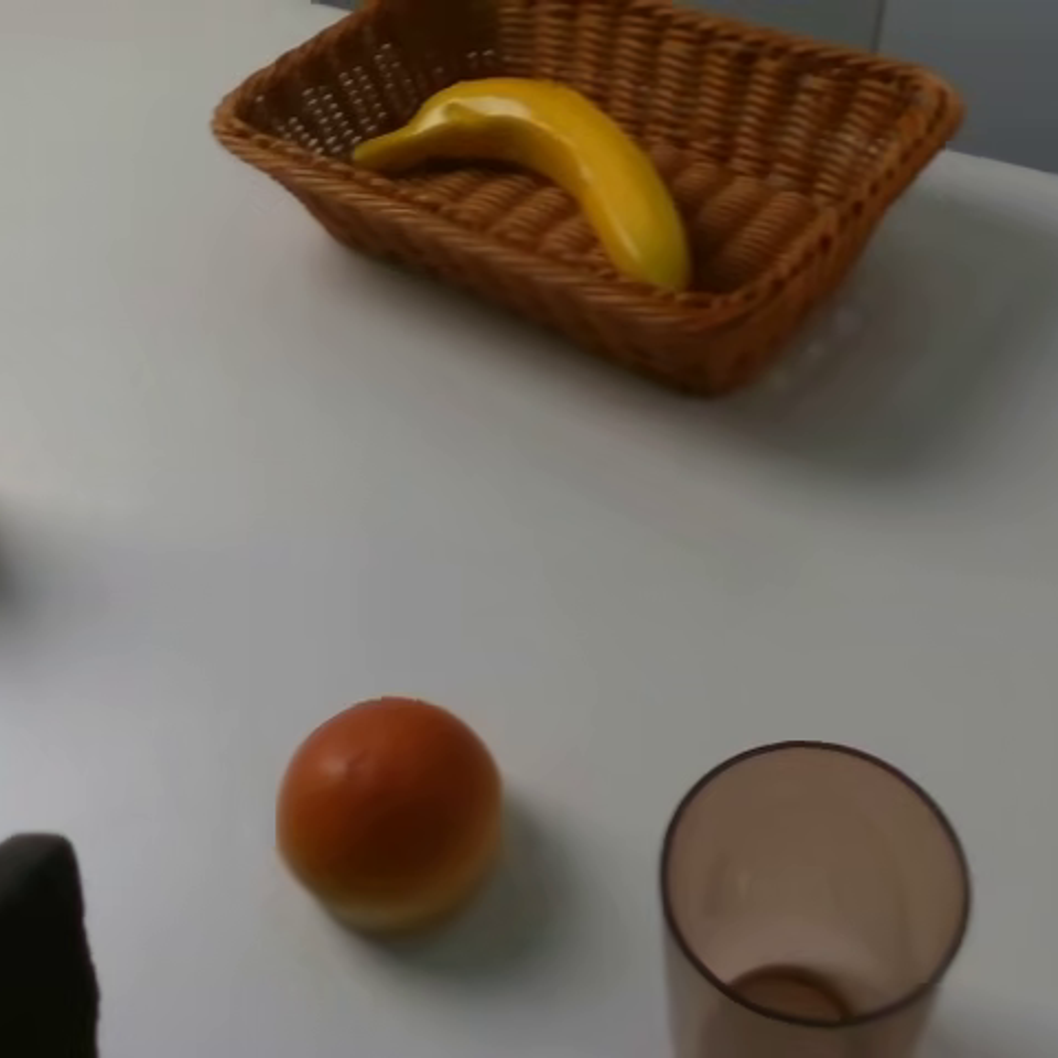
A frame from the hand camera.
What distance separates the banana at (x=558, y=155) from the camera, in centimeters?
60.1
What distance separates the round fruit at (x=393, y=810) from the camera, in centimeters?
36.8
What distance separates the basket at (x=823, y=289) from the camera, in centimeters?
55.2
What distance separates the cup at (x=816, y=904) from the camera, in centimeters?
35.7
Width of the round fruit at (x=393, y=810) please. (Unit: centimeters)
6.4
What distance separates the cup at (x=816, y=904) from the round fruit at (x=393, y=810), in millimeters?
117
